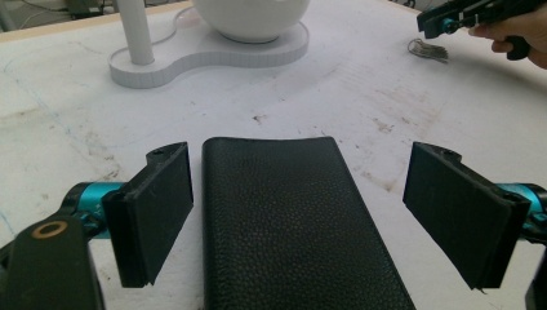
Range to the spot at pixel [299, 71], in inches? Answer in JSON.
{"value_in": 12.6}
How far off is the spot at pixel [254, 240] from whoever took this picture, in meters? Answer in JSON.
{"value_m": 0.142}
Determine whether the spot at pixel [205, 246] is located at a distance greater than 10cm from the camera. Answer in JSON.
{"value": true}
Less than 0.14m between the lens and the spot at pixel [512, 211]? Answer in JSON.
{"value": true}
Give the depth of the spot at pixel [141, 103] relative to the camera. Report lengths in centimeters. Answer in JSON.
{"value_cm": 23.9}
